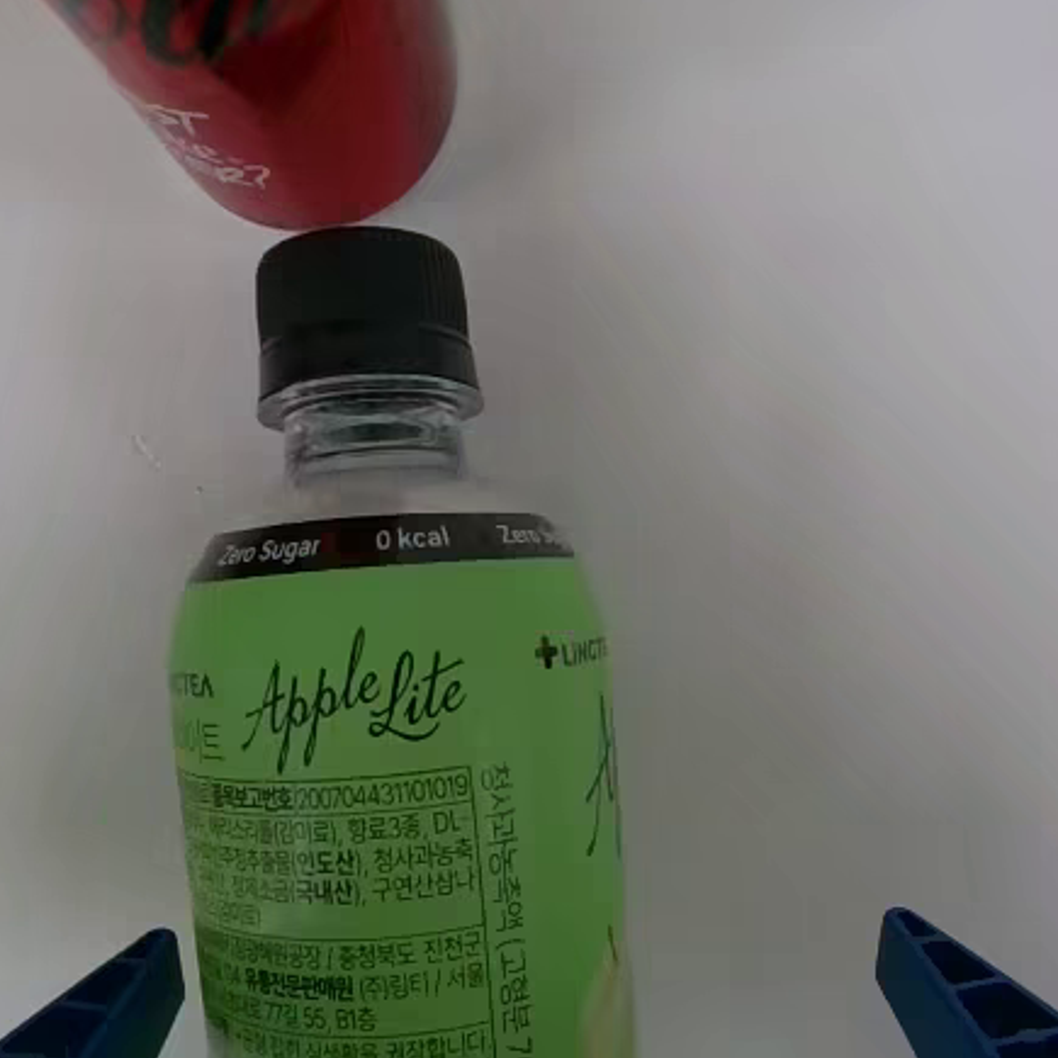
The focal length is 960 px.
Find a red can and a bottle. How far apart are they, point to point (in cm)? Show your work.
Red can: at (246, 35), depth ~ 11.1 cm
Bottle: at (414, 959), depth ~ 11.4 cm
Offset across the image ~ 11.1 cm
Depth offset = 11.4 - 11.1 = 0.3 cm
Distance = sqrt(offset across the image**2 + depth offset**2) = sqrt(11.1**2 + 0.3**2) = 11.1 cm
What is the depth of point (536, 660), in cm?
12.0
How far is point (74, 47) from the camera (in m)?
0.17
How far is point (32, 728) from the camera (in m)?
0.18
